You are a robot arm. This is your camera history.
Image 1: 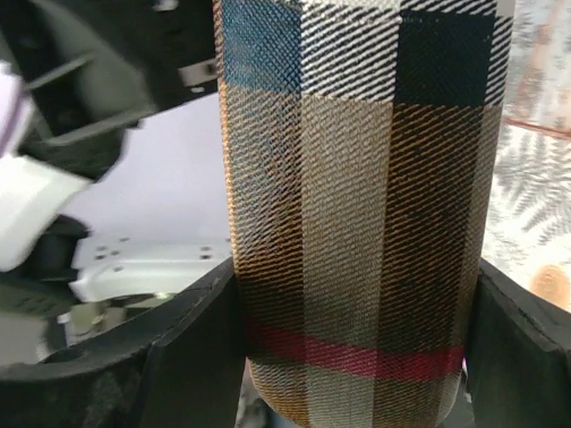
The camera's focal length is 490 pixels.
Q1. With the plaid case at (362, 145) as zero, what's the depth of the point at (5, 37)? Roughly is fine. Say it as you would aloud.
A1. ninety-five millimetres

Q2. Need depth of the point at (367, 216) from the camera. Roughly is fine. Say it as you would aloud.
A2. one hundred one millimetres

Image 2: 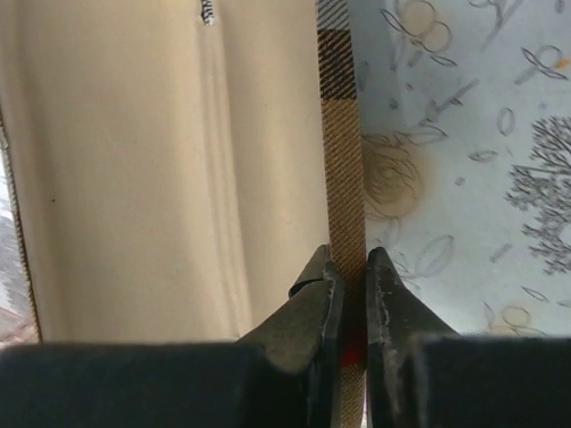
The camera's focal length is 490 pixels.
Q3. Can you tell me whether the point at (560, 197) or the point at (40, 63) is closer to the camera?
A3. the point at (560, 197)

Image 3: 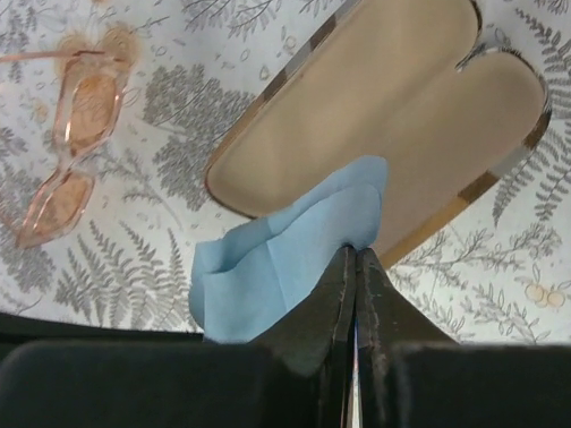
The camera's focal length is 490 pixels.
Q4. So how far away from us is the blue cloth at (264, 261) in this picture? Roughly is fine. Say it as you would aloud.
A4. one hundred seventy-five millimetres

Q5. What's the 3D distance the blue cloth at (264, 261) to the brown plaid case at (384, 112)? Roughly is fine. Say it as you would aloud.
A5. one hundred eight millimetres

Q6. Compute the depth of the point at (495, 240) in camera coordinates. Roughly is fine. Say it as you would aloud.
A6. two hundred thirty-seven millimetres

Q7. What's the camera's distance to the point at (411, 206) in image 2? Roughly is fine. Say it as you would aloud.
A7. one hundred fifty-six millimetres

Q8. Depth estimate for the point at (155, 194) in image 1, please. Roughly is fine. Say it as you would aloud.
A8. eight hundred thirty-three millimetres

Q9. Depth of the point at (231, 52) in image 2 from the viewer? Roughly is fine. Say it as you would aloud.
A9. one hundred fifty-four millimetres

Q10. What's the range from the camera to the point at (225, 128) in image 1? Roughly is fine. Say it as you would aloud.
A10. one hundred eleven millimetres

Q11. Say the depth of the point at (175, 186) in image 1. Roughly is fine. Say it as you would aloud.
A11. eight hundred thirty-one millimetres

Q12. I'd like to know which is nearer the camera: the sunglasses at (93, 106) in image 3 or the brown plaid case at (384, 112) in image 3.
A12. the brown plaid case

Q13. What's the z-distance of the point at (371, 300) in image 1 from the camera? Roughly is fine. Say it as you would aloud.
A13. one hundred nine millimetres

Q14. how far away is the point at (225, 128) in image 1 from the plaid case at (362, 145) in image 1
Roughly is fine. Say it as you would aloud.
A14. thirty-three millimetres

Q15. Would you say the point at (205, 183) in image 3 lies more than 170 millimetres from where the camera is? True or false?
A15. true

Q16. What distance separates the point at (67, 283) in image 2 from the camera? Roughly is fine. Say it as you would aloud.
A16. one hundred seventy-one millimetres

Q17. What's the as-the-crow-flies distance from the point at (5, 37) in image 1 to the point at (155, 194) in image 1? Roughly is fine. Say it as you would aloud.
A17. six hundred fifty-two millimetres

